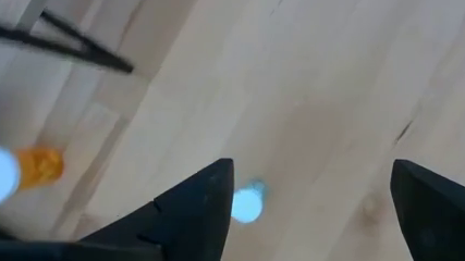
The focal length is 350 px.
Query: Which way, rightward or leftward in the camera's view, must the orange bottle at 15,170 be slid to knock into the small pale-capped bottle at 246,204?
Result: Rightward
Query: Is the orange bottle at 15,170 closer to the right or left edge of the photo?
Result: Left
